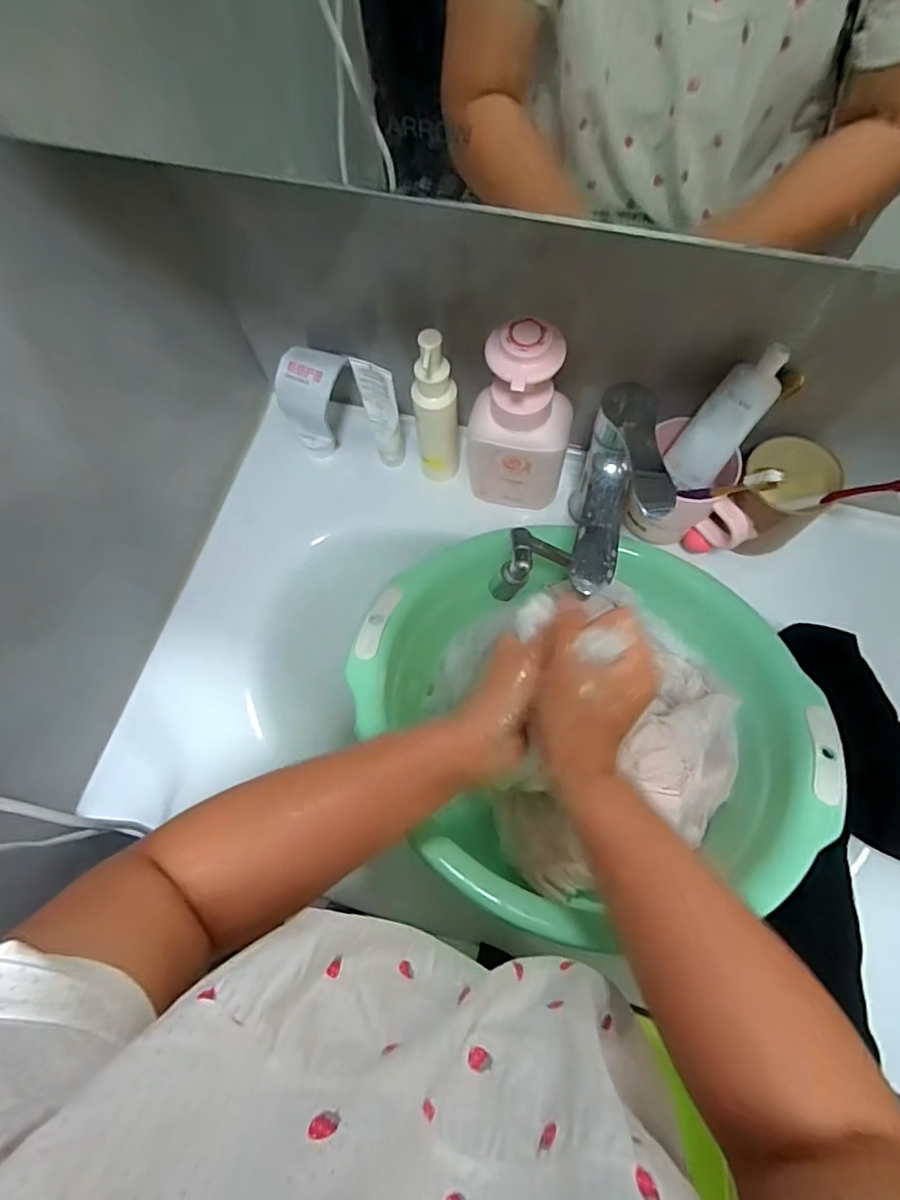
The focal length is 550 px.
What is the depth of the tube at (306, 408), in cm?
58.4
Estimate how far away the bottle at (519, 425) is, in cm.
50.4
